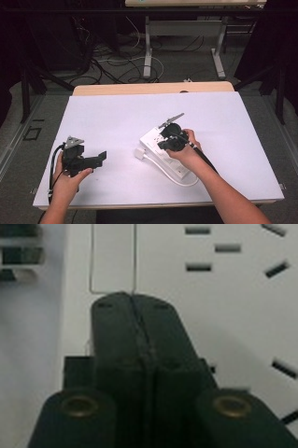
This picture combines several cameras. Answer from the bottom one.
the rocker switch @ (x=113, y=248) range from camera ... 5.6 inches.
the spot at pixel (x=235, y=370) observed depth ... 5.3 inches.
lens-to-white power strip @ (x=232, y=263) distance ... 5.6 inches.
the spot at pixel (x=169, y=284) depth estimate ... 5.5 inches.
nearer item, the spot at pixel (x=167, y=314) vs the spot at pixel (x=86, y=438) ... The spot at pixel (x=86, y=438).
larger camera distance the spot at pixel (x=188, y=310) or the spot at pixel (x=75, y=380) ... The spot at pixel (x=188, y=310).
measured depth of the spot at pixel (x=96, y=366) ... 3.0 inches.
